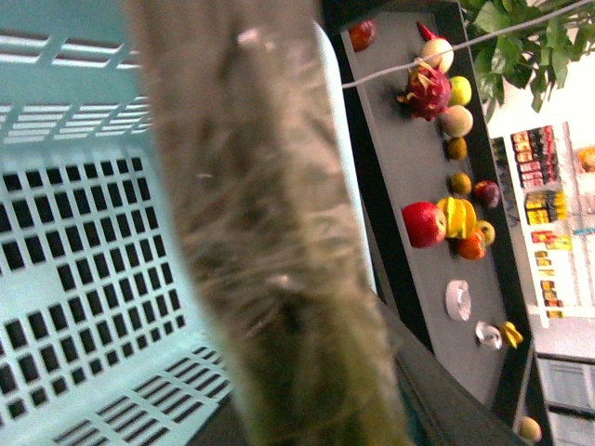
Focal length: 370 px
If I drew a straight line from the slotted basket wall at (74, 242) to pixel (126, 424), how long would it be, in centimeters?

14.6

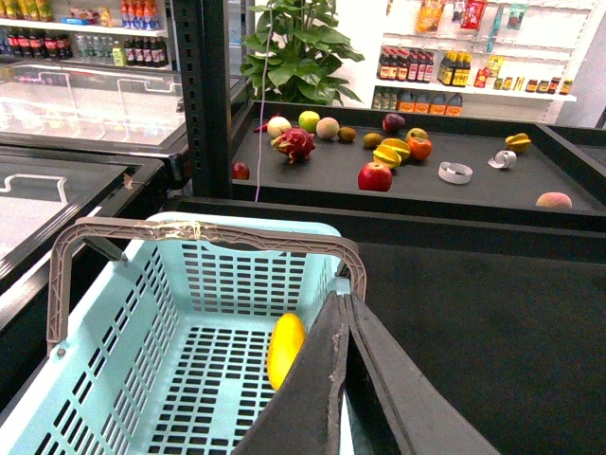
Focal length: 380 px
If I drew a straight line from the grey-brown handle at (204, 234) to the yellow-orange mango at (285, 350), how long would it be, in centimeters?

27.0

